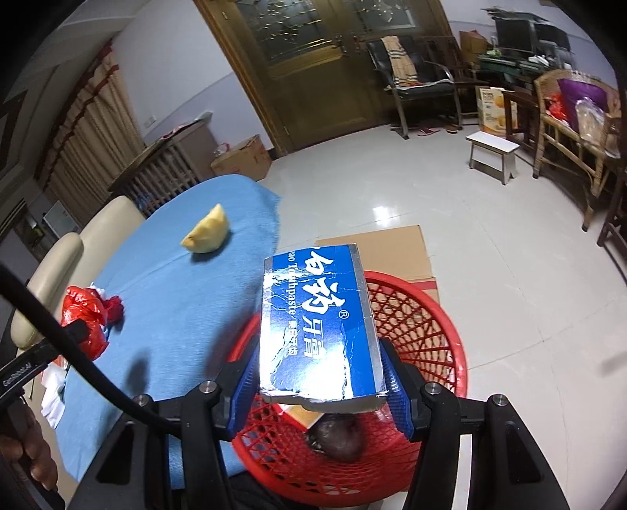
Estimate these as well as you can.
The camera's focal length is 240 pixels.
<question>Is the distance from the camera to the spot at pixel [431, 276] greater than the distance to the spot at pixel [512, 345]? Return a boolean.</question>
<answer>false</answer>
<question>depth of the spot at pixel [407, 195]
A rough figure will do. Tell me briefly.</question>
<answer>Looks like 123 cm.</answer>
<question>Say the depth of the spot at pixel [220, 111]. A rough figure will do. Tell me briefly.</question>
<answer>Somewhere near 195 cm.</answer>
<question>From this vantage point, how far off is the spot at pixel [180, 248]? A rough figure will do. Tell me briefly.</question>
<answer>About 39 cm from the camera.</answer>
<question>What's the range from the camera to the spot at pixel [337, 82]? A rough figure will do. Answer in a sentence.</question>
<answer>It's about 181 cm away.</answer>
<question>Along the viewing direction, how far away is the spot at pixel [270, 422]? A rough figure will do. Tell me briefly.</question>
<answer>Depth: 24 cm.</answer>
